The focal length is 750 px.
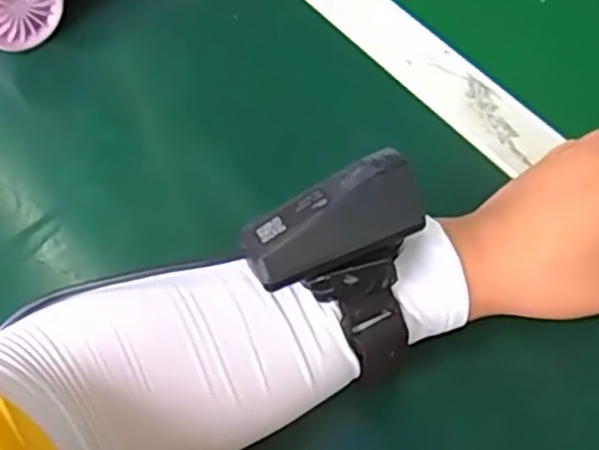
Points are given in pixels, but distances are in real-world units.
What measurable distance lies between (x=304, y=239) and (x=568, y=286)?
122mm

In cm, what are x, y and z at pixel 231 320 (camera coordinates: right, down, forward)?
(-2.7, 3.9, 30.1)

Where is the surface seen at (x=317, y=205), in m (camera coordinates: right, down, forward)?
(0.007, -0.007, 0.291)

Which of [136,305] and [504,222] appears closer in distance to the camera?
[136,305]

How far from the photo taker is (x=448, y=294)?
0.318m

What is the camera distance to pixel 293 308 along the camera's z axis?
0.306 meters

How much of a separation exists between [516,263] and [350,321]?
77 mm

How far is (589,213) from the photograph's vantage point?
320 millimetres

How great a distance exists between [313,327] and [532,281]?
3.85 inches

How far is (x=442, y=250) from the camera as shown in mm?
319

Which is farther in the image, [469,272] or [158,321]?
[469,272]

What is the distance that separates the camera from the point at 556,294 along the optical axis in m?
0.322

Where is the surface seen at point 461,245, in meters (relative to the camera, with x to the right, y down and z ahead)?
(0.070, 0.010, 0.324)

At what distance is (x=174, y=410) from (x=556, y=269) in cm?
17.0

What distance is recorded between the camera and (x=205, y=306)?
0.301 metres

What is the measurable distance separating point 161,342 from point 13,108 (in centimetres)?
25.6

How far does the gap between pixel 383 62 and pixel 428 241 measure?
0.177m

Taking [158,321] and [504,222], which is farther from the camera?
[504,222]

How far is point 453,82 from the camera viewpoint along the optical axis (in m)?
0.446

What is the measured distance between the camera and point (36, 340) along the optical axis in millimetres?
283

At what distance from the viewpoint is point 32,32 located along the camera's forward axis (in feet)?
1.557
